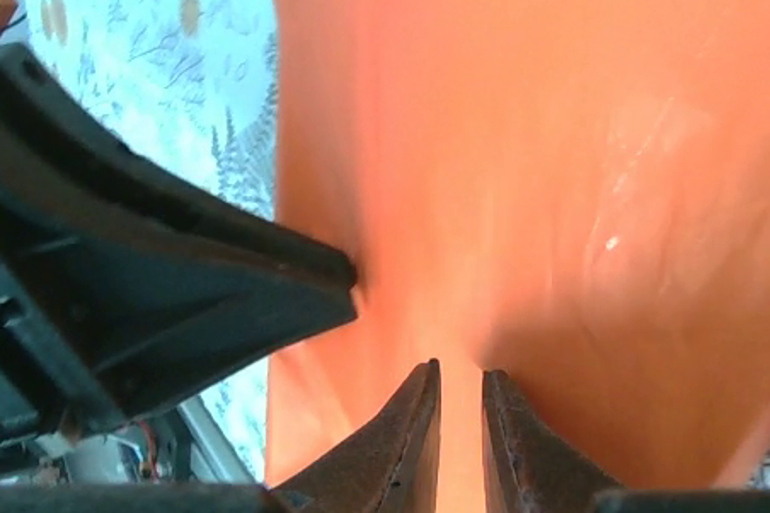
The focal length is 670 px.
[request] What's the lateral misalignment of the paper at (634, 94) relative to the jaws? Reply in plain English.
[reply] Relative to the jaws, the side-to-side position of the paper at (634, 94) is 3.3 cm right.
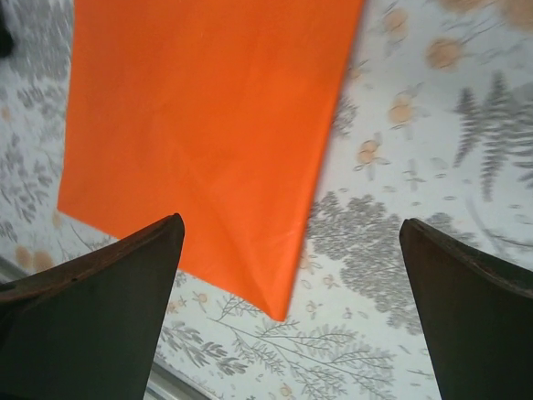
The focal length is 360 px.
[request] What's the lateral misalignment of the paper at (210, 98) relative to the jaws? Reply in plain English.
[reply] Relative to the jaws, the side-to-side position of the paper at (210, 98) is 6.8 cm left.
